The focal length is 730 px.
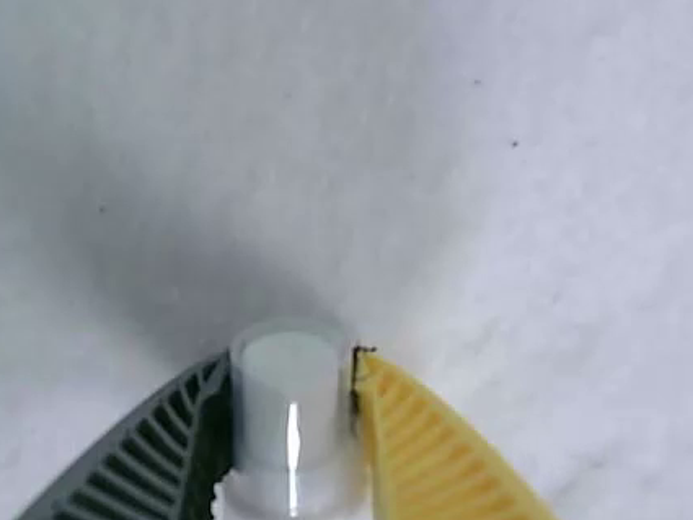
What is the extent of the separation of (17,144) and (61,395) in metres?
0.042

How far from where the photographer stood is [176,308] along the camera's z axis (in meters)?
0.121

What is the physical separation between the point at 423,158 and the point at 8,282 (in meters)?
0.071

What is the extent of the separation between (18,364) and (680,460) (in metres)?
0.122

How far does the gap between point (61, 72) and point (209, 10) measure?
0.025 meters

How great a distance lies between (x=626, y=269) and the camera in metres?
0.132

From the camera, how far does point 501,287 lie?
129mm

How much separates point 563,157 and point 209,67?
2.37 inches

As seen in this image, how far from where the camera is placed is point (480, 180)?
124 mm

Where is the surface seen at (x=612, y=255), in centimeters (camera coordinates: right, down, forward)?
(4.6, -0.1, 13.1)

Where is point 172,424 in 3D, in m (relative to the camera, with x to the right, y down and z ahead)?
(-0.026, 0.024, 0.107)

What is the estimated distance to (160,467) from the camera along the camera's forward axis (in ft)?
0.323

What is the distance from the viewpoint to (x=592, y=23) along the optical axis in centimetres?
12.1

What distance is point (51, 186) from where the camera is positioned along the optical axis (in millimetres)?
115

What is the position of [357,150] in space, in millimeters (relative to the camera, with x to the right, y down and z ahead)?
(2, -18, 120)

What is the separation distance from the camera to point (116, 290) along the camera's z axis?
0.120 meters

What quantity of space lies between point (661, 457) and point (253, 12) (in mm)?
110

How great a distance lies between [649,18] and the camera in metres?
0.122
